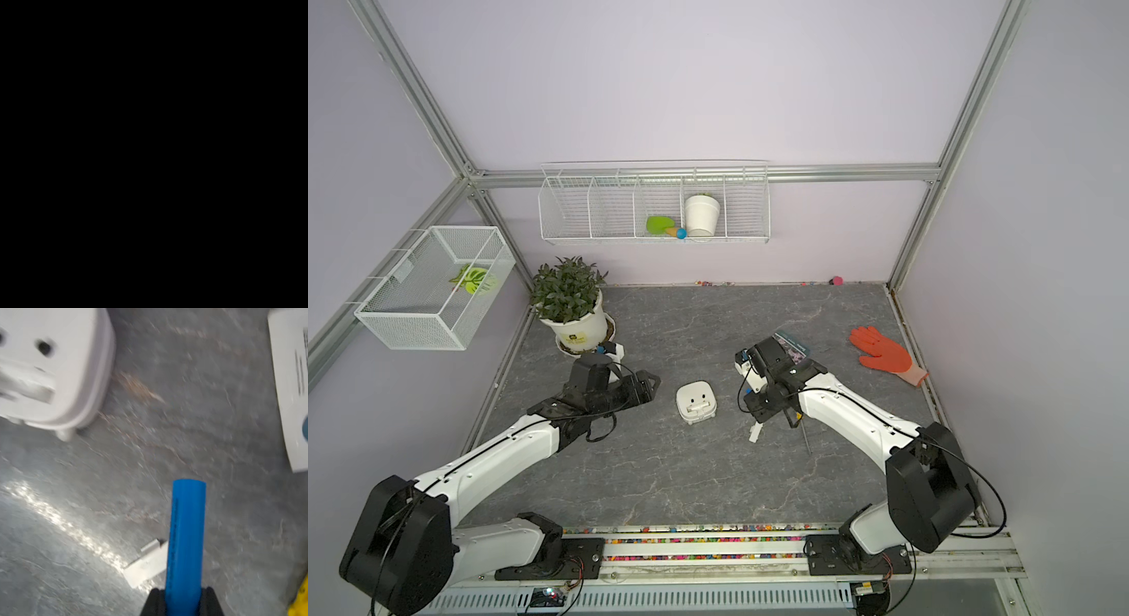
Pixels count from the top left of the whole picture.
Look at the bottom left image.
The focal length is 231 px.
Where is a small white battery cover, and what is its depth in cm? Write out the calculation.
Location: (146, 567)
Opposite edges: (141, 551), (156, 575)
Size in pixels = √((156 - 141)² + (575 - 551)²) = 28 px
Physical size ≈ 2.1 cm
Depth = focal length × physical size / size in pixels = 231 × 2.1 / 28 = 17.3 cm
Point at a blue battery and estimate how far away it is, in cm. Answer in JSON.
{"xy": [185, 547], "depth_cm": 8.8}
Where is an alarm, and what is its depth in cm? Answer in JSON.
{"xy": [26, 350], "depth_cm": 13.7}
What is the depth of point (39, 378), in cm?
13.7
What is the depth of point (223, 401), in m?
0.176
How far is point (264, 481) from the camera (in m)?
0.179
